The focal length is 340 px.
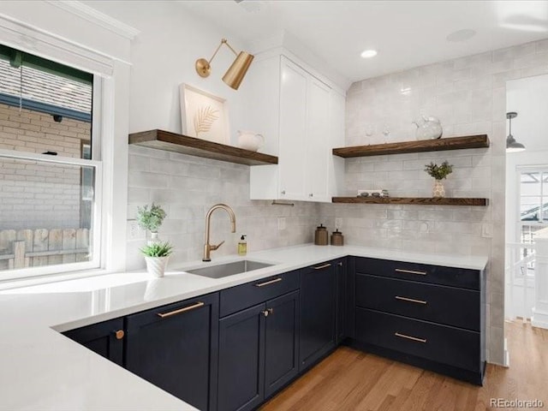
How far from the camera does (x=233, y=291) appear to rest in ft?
6.32

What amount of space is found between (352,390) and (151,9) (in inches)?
117

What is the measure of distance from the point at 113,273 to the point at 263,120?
168 centimetres

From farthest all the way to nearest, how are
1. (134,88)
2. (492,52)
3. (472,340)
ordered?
(492,52) > (472,340) > (134,88)

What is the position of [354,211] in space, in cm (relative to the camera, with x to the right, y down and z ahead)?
(89, 7, 376)

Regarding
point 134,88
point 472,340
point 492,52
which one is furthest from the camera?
point 492,52

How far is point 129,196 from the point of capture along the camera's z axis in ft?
7.00

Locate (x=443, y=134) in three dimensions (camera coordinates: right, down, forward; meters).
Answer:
(1.62, -0.68, 3.25)

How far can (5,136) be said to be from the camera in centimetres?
171

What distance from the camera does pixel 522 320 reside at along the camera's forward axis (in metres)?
3.99

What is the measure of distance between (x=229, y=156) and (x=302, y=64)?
1277 mm

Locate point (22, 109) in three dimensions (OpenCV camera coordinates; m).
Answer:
(-1.31, -0.50, 1.77)

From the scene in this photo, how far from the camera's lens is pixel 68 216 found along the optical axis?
195 centimetres

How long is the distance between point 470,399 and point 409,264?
3.30 ft

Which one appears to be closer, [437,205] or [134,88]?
[134,88]

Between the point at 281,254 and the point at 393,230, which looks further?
the point at 393,230

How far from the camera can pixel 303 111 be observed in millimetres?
3131

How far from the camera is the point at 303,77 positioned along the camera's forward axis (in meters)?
3.11

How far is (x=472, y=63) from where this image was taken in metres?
3.12

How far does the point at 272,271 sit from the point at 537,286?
140 inches

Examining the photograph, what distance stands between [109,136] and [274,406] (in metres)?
2.01

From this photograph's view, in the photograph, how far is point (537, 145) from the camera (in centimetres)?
618

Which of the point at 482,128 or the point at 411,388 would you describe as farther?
the point at 482,128
